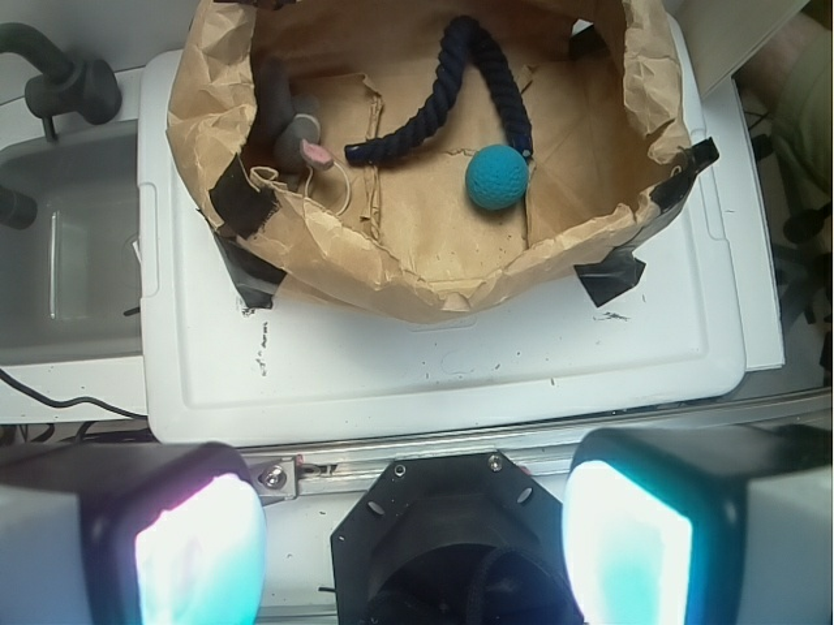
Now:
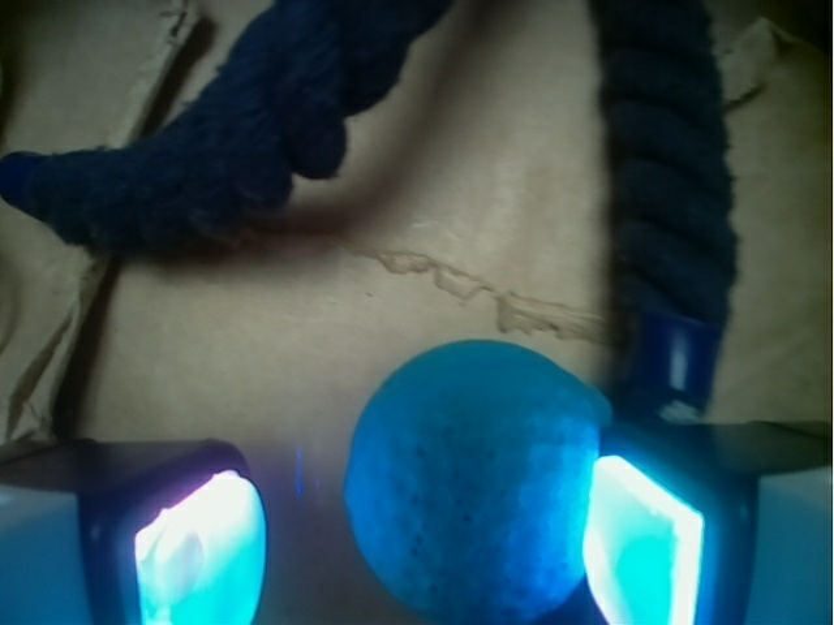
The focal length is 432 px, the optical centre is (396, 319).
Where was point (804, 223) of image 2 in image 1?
[553, 112]
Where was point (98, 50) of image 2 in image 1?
[349, 116]
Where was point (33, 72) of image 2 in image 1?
[326, 126]
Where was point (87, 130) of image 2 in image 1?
[355, 139]
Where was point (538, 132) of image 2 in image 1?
[478, 110]
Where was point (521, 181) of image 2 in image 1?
[478, 124]
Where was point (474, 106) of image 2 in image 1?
[460, 108]
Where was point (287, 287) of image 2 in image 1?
[426, 165]
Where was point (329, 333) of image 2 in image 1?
[441, 174]
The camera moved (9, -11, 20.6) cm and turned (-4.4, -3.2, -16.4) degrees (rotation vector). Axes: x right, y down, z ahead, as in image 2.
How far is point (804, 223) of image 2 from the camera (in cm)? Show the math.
In image 1: (553, 112)
Lens distortion: too large to triangulate
Depth ≈ 7.3 cm
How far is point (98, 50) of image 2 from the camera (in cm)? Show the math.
In image 1: (349, 116)
Lens distortion: too large to triangulate
Depth ≈ 8.2 cm
